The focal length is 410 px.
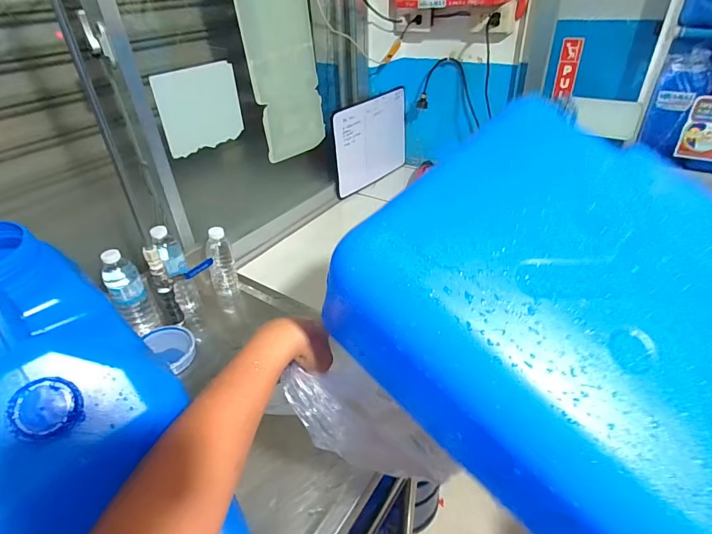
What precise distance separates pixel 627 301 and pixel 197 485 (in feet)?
1.07

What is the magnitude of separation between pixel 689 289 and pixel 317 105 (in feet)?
3.52

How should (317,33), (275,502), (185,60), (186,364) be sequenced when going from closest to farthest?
(275,502) → (186,364) → (185,60) → (317,33)

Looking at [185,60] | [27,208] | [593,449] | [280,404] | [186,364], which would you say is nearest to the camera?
[593,449]

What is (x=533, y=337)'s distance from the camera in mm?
264

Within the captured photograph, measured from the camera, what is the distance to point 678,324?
10.85 inches

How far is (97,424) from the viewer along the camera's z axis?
295mm

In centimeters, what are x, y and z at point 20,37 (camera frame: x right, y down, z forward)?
(-66.7, -45.7, 80.9)

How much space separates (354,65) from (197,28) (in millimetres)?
461

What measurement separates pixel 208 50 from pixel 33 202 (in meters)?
0.61

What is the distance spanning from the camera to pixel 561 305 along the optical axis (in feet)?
0.90

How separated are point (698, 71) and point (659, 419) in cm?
210.9

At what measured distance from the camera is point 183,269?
853 mm

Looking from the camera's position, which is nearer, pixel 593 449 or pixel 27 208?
pixel 593 449

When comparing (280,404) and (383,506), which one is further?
(383,506)

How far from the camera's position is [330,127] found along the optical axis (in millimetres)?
1268

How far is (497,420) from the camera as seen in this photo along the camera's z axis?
261 mm

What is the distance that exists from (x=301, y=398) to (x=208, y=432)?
12.9cm

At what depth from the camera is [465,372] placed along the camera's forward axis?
26.7cm

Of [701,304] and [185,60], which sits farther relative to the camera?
[185,60]

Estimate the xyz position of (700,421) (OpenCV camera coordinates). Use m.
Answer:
(0.213, 0.095, 0.250)

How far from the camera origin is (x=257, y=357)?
35.7cm

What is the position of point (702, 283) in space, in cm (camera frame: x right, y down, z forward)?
(25.7, 1.2, 30.1)
